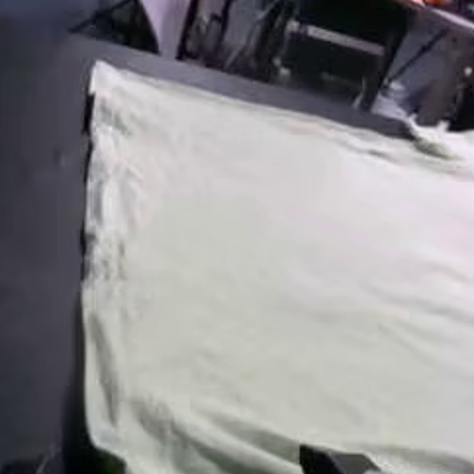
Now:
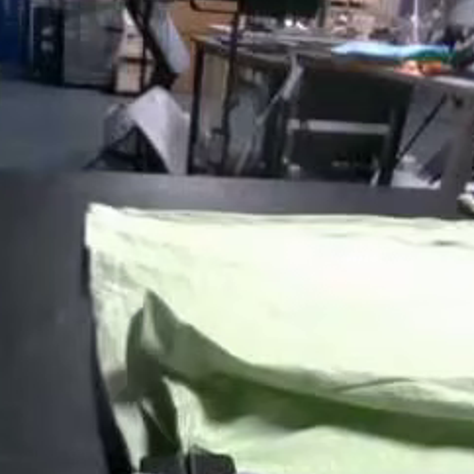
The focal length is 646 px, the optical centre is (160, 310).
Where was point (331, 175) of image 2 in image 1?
[318, 87]
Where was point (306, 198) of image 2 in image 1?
[279, 97]
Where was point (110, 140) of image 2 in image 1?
[106, 3]
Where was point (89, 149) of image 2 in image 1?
[83, 9]
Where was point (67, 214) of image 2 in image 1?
[72, 68]
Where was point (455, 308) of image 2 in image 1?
[373, 214]
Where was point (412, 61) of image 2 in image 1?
out of view
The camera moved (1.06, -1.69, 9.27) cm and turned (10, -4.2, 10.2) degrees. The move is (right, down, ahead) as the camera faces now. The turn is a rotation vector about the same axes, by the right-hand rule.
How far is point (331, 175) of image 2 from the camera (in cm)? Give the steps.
Same point in image 1: (318, 87)
Lens distortion: small
Corrected for the turn = (318, 87) rotated by (-10, 4.2, -10.2) degrees = (329, 176)
Shift in x = 329 - 331 = -2 px, too small to triangulate
Depth by eye: about 391.2 cm
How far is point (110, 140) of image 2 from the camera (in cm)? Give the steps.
Same point in image 1: (106, 3)
Lens distortion: small
Corrected for the turn = (106, 3) rotated by (-10, 4.2, -10.2) degrees = (115, 142)
Shift in x = 115 - 110 = 5 px, too small to triangulate
Depth by eye: about 390.7 cm
